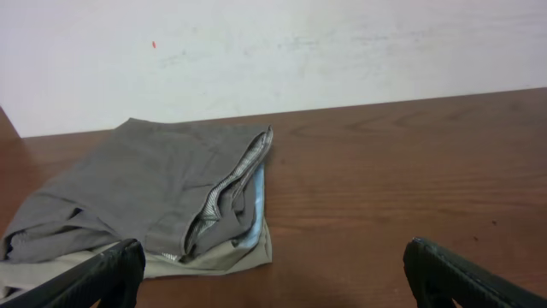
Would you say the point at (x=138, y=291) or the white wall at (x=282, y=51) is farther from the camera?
white wall at (x=282, y=51)
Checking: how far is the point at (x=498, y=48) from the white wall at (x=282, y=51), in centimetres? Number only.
45.8
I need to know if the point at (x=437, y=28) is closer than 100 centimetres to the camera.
yes
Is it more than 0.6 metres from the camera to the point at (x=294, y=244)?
no
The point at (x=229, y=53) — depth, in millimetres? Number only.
558
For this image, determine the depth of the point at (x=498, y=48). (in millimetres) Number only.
580
